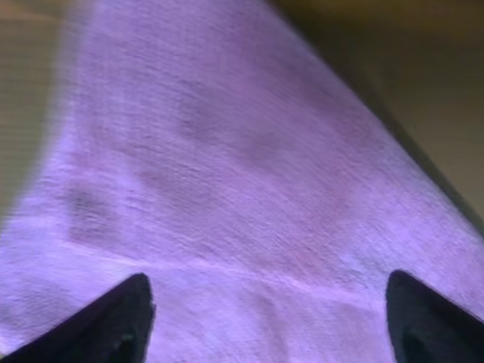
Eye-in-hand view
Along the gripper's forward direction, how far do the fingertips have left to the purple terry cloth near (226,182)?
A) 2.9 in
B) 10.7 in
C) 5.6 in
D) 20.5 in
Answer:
A)
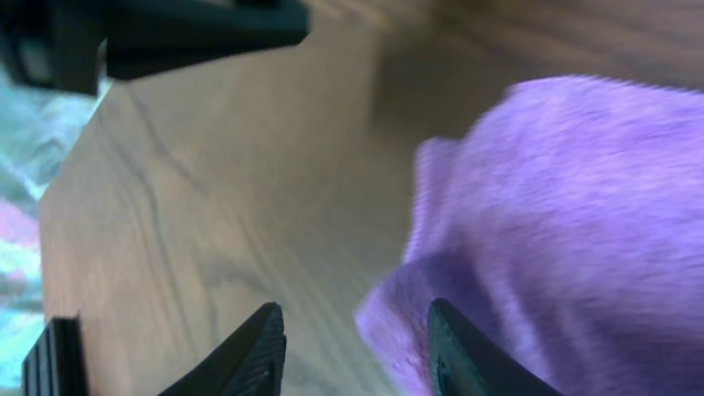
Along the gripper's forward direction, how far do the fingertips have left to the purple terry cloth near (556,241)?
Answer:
0.8 in
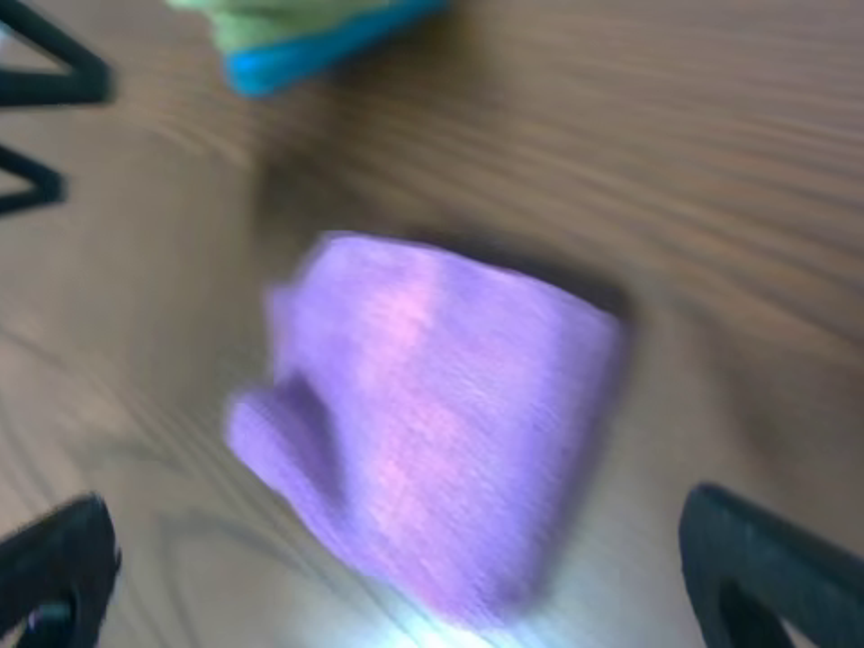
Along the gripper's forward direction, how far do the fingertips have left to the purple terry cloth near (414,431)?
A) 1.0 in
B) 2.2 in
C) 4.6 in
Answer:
C)
